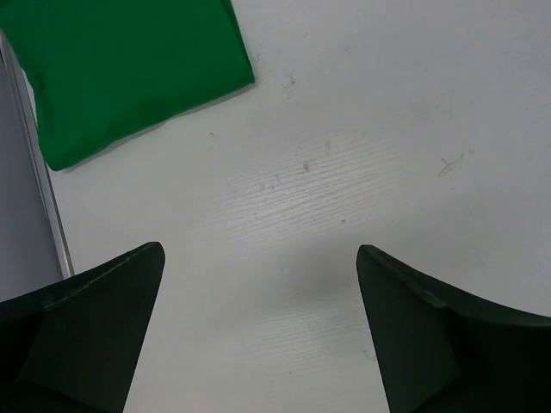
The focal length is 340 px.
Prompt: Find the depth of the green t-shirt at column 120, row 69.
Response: about 33.5 centimetres

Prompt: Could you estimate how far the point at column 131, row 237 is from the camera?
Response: about 35.6 centimetres

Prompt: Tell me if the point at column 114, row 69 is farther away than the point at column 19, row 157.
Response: nope

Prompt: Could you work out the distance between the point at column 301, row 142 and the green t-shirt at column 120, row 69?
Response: about 19.6 centimetres

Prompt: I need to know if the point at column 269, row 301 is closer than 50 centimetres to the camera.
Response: yep

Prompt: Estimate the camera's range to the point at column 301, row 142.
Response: about 32.8 centimetres

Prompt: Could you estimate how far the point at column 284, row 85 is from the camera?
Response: about 33.2 centimetres

